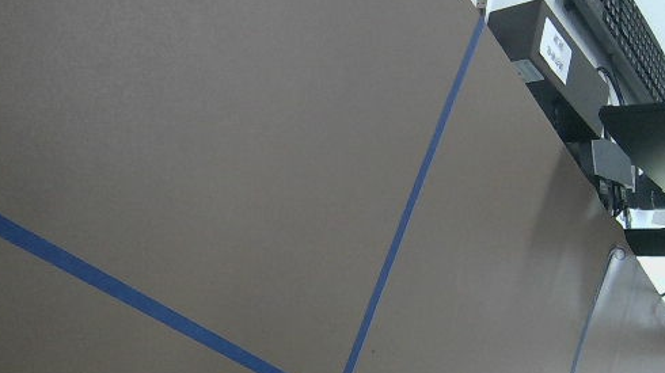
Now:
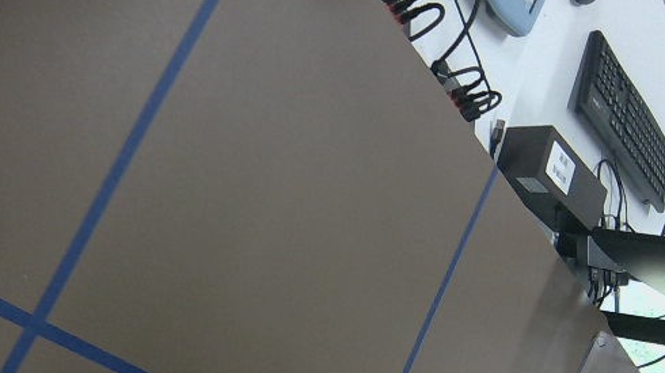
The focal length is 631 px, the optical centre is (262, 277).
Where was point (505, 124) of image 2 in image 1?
[487, 4]
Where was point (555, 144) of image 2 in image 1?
[548, 22]
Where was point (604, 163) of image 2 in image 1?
[601, 71]
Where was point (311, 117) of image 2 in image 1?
out of view
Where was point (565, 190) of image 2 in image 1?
[563, 78]
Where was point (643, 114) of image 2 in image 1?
[639, 18]
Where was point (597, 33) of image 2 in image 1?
out of view
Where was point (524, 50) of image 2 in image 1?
out of view
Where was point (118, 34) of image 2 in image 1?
out of view
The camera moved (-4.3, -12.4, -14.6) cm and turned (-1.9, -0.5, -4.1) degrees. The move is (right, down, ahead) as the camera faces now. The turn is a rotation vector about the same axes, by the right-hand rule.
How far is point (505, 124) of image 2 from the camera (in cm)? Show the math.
Same point in image 1: (487, 4)
Lens distortion: small
Without the rotation = (487, 4) rotated by (1.9, 0.5, 4.1) degrees = (517, -5)
Shift in y = -5 - 124 = -129 px
Pixels from centre = -5 - 277 = -282 px
Depth = (focal length * move down - pixels from centre * move ahead) / shift = (631 * (-12.4) - (-282) * (-14.6)) / (-129) = (-7824.4 - 4117.2) / (-129) = -11941.6 / (-129) = 92.6 cm
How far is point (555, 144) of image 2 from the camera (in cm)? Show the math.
Same point in image 1: (548, 22)
Lens distortion: small
Without the rotation = (548, 22) rotated by (1.9, 0.5, 4.1) degrees = (577, 18)
Shift in y = 18 - 144 = -126 px
Pixels from centre = 18 - 277 = -259 px
Depth = (focal length * move down - pixels from centre * move ahead) / shift = (631 * (-12.4) - (-259) * (-14.6)) / (-126) = (-7824.4 - 3781.4) / (-126) = -11605.8 / (-126) = 92.1 cm
